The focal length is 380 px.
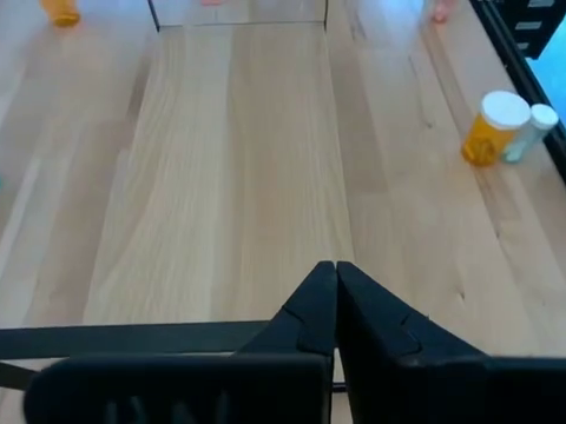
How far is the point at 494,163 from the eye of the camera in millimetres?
400

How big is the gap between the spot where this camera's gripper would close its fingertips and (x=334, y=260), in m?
0.193

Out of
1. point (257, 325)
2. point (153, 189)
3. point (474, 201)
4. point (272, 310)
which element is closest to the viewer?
point (257, 325)

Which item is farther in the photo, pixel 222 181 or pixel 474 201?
pixel 474 201

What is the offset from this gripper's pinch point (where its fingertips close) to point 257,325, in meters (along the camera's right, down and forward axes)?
(-0.024, 0.021, 0.029)

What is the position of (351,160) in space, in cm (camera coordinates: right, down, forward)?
(7.4, -5.5, 40.7)

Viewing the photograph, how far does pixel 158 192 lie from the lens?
1.108ft

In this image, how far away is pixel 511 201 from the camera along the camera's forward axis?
1.231 feet

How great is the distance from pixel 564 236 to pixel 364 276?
36.3 centimetres

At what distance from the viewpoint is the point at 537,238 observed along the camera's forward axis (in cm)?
35.3

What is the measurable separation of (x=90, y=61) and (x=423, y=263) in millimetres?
477

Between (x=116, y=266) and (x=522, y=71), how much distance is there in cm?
52.1

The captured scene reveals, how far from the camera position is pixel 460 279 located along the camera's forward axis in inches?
13.16

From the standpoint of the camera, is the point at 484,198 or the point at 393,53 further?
the point at 393,53

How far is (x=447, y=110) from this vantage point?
44.3cm

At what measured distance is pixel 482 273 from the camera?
336 mm

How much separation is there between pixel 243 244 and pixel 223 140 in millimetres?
112

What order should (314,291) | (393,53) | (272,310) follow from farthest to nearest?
(393,53), (272,310), (314,291)

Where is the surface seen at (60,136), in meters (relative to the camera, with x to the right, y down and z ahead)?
(-0.249, -0.085, 0.437)

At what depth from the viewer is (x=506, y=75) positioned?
474 mm

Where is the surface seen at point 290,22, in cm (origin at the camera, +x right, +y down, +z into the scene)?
(0.9, -22.7, 45.8)

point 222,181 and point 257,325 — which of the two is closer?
point 257,325

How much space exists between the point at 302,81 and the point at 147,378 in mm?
403

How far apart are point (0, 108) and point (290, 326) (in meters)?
0.537

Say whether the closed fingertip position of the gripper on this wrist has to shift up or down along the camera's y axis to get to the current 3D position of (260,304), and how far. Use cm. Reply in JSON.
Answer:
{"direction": "down", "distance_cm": 4.8}

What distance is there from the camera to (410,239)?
35.6cm

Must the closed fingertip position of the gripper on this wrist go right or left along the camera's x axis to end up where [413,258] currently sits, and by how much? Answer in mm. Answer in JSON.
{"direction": "right", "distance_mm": 105}
